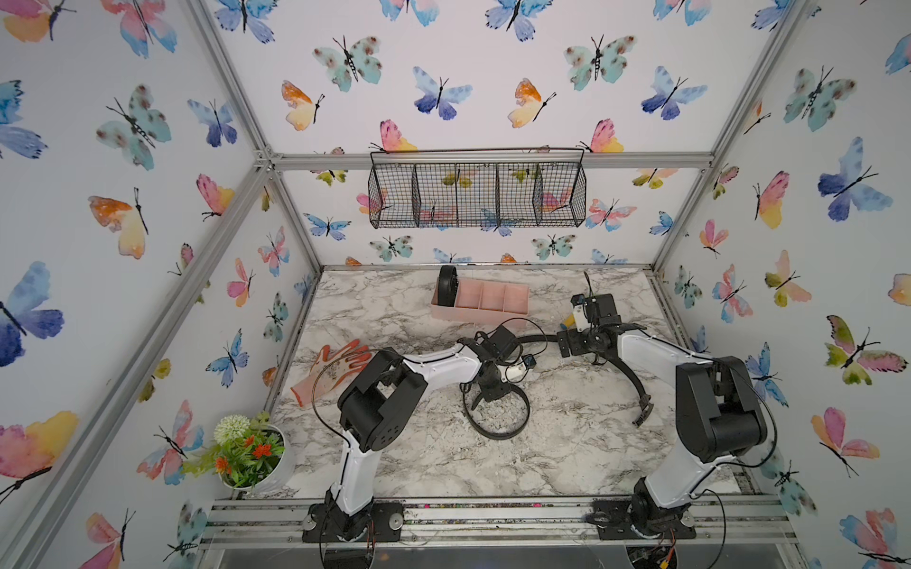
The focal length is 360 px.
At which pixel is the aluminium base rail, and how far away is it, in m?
(542, 520), 0.766 m
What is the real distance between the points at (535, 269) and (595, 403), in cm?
49.4
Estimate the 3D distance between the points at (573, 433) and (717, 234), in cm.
66.8
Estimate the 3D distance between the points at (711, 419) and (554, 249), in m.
0.834
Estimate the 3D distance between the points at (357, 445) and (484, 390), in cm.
38.4
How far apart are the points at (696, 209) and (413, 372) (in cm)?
98.7
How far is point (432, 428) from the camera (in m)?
0.884
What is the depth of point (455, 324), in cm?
108.2
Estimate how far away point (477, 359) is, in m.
0.674
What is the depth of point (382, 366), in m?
0.535
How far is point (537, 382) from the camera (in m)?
0.968
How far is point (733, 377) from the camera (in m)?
0.498
